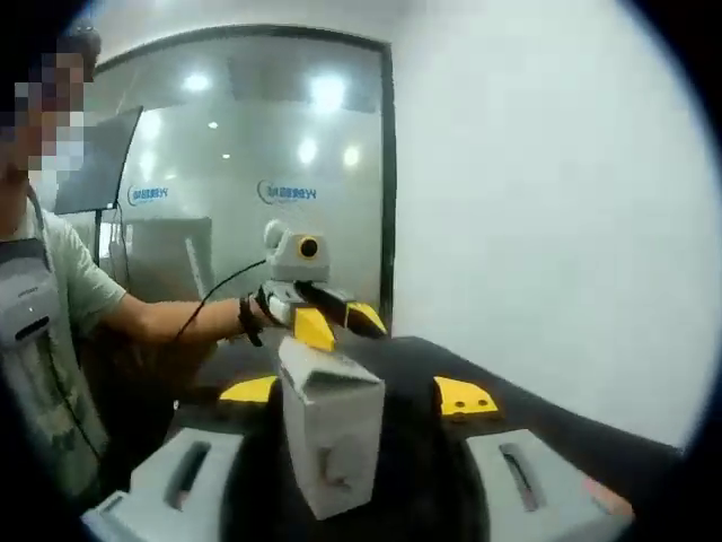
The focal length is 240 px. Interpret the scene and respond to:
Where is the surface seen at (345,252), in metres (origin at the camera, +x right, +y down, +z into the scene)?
(-0.057, -0.073, 1.004)

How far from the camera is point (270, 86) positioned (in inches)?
32.08

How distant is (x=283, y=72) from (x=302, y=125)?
1.175 feet

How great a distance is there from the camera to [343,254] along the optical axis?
100.3 centimetres

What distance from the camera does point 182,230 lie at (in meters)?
0.770

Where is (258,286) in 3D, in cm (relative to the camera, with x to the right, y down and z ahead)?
(-40.5, 6.7, 90.3)

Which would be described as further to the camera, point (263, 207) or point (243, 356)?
point (263, 207)

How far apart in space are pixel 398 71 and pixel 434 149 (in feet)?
2.111

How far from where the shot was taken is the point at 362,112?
0.976 metres

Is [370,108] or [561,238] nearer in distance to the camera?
[561,238]

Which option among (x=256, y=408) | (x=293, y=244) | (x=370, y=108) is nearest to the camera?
(x=256, y=408)

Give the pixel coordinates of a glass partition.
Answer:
(227,169)

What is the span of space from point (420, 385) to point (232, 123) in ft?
3.822

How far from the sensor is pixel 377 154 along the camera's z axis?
101.7 centimetres

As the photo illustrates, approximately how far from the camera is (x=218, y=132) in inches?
30.29

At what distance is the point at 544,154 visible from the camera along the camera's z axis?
0.356 m

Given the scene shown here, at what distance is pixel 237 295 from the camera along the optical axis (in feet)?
2.877

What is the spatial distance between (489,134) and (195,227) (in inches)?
42.21
